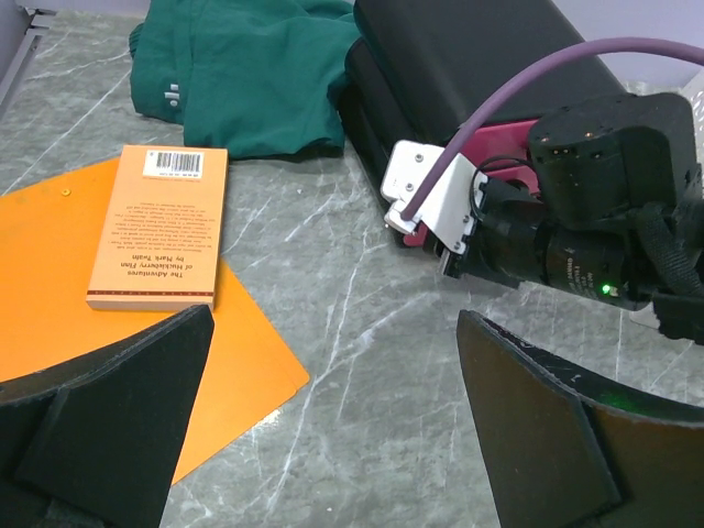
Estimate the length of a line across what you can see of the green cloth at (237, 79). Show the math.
Real span ~ 23.5 cm
Edge pixels: (131, 79), (347, 79)
Apparent span = 347 - 131 = 216 px
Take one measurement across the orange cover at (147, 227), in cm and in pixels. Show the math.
Real span ~ 10.6 cm
Edge pixels: (105, 223), (219, 235)
Apparent span = sqrt((219 - 105)**2 + (235 - 223)**2) = 115 px
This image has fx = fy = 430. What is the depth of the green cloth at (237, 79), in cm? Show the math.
Distance from the camera = focal length * real span / apparent span = 430 * 23.5 / 216 = 46.8 cm
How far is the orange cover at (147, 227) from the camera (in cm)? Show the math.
Distance from the camera = focal length * real span / apparent span = 430 * 10.6 / 115 = 39.6 cm
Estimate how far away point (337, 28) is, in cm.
49.9
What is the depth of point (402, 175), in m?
0.283
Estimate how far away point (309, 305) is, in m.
0.419
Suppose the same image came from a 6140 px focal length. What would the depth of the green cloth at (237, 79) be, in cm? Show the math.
Distance from the camera = focal length * real span / apparent span = 6140 * 23.5 / 216 = 668.0 cm
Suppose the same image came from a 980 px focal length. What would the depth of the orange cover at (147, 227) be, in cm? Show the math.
Distance from the camera = focal length * real span / apparent span = 980 * 10.6 / 115 = 90.3 cm
